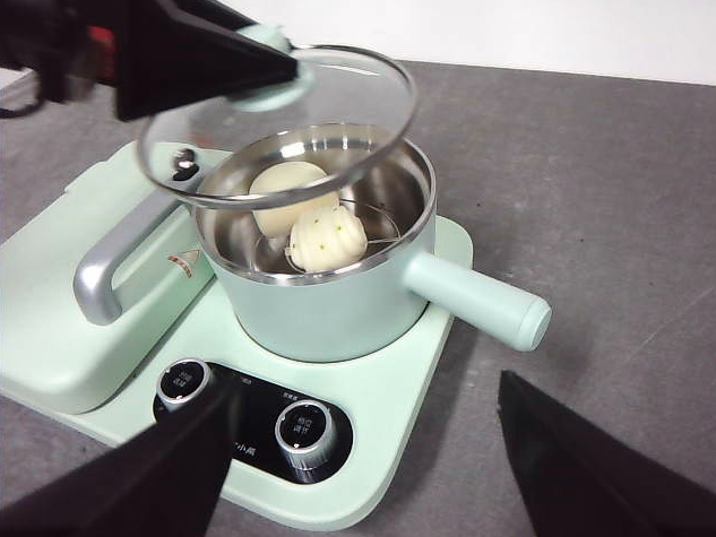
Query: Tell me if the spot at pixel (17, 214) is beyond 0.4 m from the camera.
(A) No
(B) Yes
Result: B
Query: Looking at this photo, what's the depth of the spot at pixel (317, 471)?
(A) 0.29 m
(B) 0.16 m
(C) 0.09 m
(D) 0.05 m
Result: A
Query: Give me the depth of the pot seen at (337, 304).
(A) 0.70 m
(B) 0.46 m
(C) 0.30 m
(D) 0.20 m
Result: C
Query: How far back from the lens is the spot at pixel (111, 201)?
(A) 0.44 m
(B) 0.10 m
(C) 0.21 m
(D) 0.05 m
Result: A
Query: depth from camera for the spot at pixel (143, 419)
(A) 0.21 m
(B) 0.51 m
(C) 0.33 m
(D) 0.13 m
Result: C
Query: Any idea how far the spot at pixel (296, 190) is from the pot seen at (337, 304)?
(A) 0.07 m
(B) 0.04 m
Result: A
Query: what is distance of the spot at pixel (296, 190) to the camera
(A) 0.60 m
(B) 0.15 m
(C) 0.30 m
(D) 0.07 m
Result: C
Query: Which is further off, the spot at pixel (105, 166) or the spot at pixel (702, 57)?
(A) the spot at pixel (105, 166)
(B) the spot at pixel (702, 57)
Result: B
